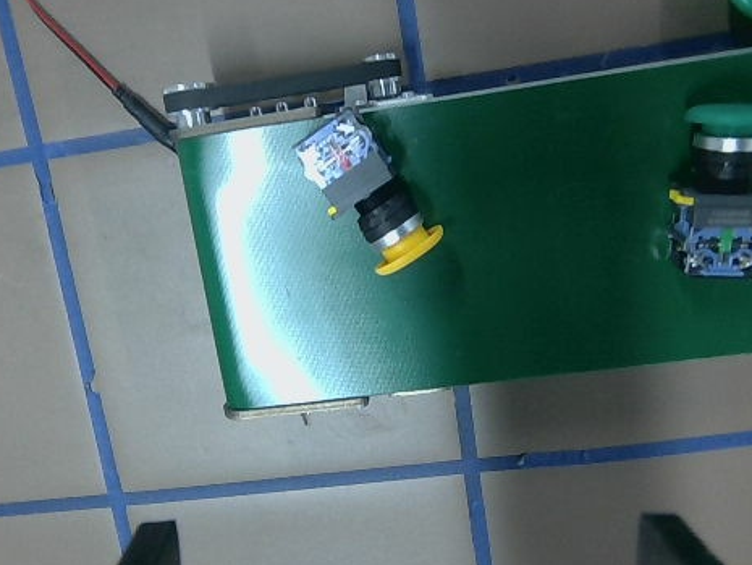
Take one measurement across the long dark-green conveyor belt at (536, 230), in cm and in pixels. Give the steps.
Real size ≈ 14.6 cm
Endpoints: (516, 87), (557, 372)
Size in the image = √((557 − 516)² + (372 − 87)²) = 288 px
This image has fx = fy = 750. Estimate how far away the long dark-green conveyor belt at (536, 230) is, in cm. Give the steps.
Depth = focal length × real size / size in the image = 750 × 14.6 / 288 = 38.0 cm
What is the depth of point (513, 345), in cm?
38.7
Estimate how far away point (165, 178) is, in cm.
46.2
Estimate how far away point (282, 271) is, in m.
0.392
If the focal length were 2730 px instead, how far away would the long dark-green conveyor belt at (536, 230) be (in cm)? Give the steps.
Depth = focal length × real size / size in the image = 2730 × 14.6 / 288 = 138.4 cm
